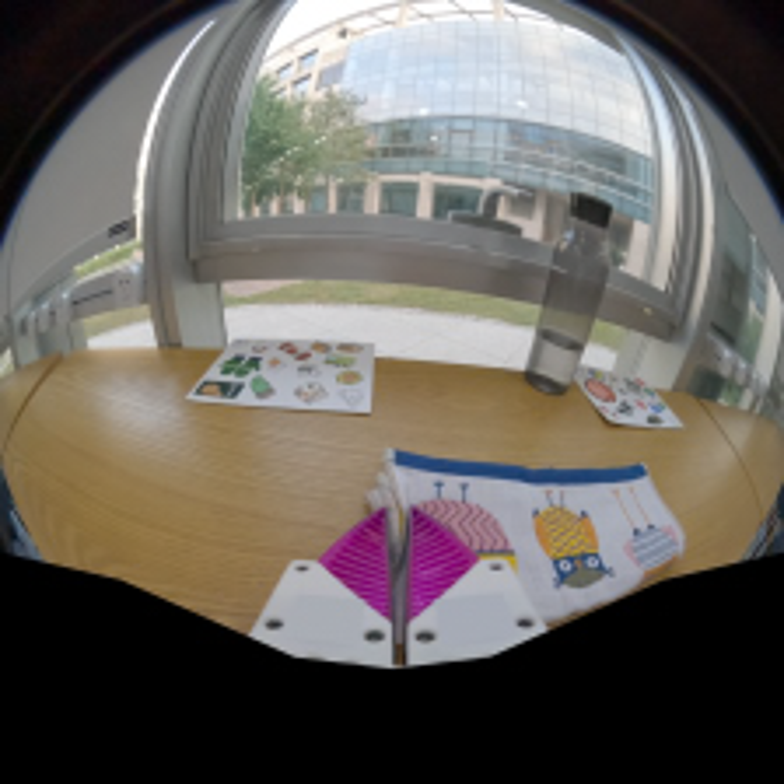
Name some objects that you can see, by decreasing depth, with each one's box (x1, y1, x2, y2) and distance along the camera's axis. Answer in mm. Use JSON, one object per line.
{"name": "white sticker sheet", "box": [574, 368, 682, 430], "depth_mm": 359}
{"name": "white sticker sheet", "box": [186, 340, 374, 413], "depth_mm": 343}
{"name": "clear water bottle", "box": [525, 192, 612, 396], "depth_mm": 272}

